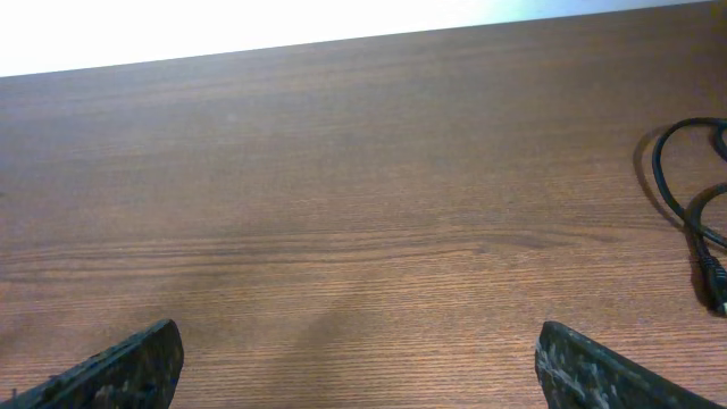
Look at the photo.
Operator: I want to know how far point x=118, y=384 is from the camera. Reply in plain English.
Robot: Around 0.071 m.
Operator: Estimate depth: point x=52, y=316. Reply in plain English.
Robot: 0.267 m.
Operator: How far into the scene is point x=454, y=60, counting from the camera? Reply in plain English.
Robot: Approximately 0.493 m.
Operator: Am I right that point x=469, y=367 is closer to the camera than point x=351, y=46, or not? Reply YES or NO.
Robot: YES.
Operator: At what distance from the camera does point x=225, y=351 appear? Reply in plain English.
Robot: That's 0.236 m.
Operator: Given 0.6 m, is point x=490, y=115 nearer the camera than that? Reply YES or NO.
Robot: YES.
